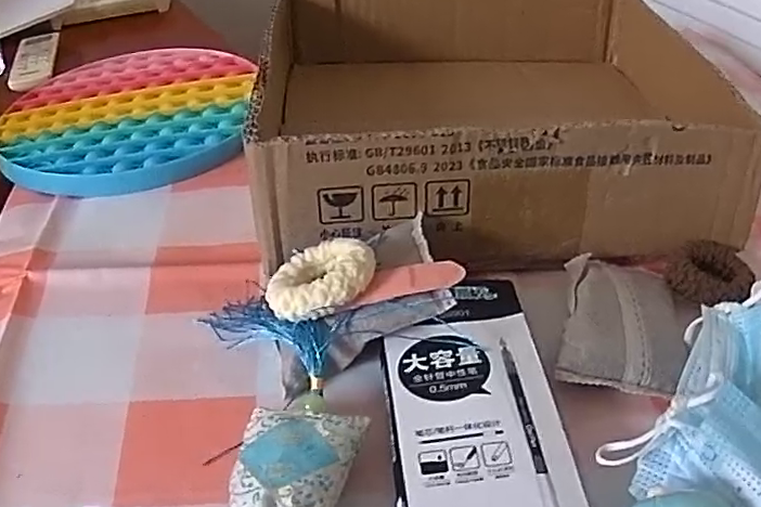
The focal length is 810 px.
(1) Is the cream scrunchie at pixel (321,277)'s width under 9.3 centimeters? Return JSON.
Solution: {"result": true}
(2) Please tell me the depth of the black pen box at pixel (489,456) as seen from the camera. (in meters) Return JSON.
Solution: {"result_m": 0.286}
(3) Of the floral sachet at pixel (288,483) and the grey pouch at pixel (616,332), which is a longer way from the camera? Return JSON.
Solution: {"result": "grey pouch"}
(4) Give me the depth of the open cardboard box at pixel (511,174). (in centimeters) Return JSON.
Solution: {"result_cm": 36.3}
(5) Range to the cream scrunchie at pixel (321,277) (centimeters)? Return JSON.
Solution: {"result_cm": 32.2}
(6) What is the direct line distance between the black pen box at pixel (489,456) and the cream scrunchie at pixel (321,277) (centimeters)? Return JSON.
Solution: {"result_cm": 9.8}
